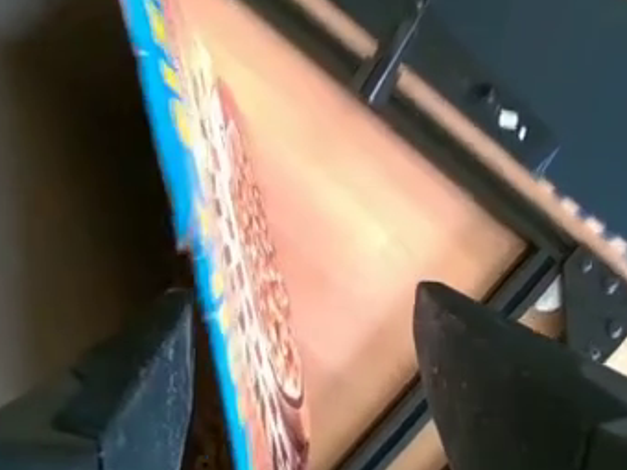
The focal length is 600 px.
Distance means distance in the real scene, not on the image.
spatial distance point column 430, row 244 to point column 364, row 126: 9.1cm
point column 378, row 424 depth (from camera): 40.7cm
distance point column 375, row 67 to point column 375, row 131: 4.7cm
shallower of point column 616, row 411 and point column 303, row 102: point column 616, row 411
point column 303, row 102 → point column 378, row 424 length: 22.2cm
